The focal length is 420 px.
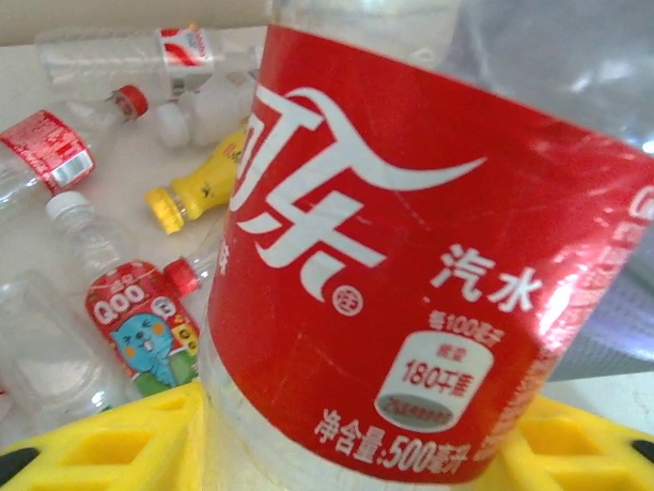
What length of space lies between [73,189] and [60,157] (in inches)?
1.98

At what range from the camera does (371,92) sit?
48mm

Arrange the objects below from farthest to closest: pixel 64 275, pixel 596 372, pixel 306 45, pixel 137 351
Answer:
pixel 64 275
pixel 137 351
pixel 596 372
pixel 306 45

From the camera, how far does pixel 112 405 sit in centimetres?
28.6

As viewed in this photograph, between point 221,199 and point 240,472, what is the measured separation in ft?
1.133

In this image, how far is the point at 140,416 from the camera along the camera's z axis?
74 mm

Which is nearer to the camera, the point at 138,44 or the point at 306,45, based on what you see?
the point at 306,45

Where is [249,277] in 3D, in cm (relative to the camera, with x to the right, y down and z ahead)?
(-1.1, 0.5, 6.2)

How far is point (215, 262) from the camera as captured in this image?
36.4 centimetres

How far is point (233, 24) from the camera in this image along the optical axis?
1.853 feet

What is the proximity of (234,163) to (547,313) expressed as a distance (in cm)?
36.2

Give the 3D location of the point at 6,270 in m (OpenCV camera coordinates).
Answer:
(-0.264, 0.020, 0.341)

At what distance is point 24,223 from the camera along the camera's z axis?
362mm

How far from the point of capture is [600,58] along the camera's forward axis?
5.0cm

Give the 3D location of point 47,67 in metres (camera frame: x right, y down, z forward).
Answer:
(-0.268, -0.170, 0.396)

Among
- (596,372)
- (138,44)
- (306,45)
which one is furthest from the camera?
(138,44)

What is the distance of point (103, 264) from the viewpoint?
324 mm

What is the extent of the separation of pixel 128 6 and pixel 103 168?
0.701 ft

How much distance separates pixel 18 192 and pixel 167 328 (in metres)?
0.172

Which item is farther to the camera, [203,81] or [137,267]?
[203,81]

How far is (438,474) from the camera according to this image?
57 millimetres

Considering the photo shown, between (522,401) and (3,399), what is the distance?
329mm

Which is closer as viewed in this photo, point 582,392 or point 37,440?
point 37,440
